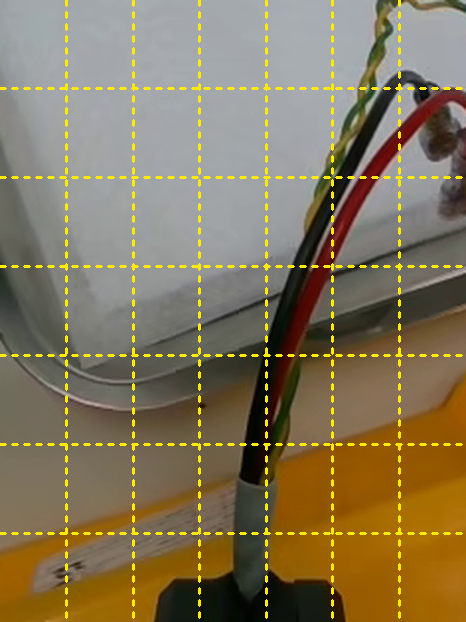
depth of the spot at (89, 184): 23.2 centimetres
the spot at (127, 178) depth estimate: 23.2 centimetres
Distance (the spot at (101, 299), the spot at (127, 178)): 3.8 centimetres
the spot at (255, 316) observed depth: 23.1 centimetres
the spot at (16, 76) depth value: 22.2 centimetres
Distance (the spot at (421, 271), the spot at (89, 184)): 10.1 centimetres
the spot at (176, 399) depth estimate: 23.0 centimetres
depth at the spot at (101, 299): 24.2 centimetres
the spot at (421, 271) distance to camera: 21.9 centimetres
